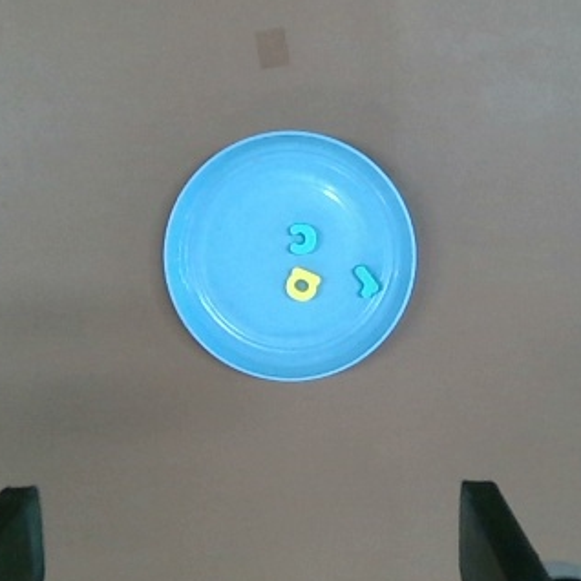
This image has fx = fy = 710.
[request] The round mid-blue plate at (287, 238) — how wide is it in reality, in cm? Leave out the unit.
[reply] 19.7
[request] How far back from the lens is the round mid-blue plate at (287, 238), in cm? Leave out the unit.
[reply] 57.5
